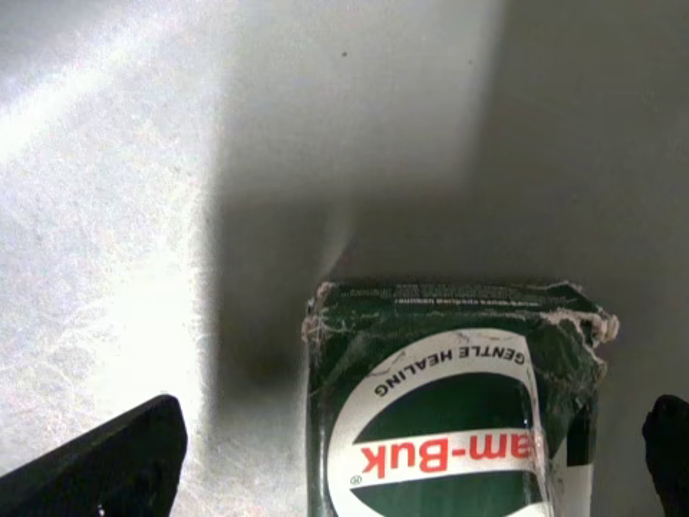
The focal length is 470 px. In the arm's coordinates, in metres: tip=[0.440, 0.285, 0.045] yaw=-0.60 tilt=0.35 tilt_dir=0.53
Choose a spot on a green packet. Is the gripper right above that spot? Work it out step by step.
Green packet: at (457, 371)
Where the gripper would land: (406, 424)
Gap right in the image ~ 0.008 m
Gap up in the image ~ 0.014 m
Image right, in the arm's axes = (cos(yaw), sin(yaw)) = (cos(-0.60), sin(-0.60)) = (0.825, -0.565)
Image up, in the arm's axes = (-sin(yaw), cos(yaw)) = (0.565, 0.825)
Move = gap right * image right + gap up * image up = 0.008 * (0.825, -0.565) + 0.014 * (0.565, 0.825) = (0.015, 0.007) m
Goal = tip + move = (0.440, 0.285) + (0.015, 0.007) = (0.455, 0.292) m
Distance to move = sqrt(0.015**2 + 0.007**2) = 0.017 m
Lined up (within 0.02 m)? 0.017 < 0.02, so yes
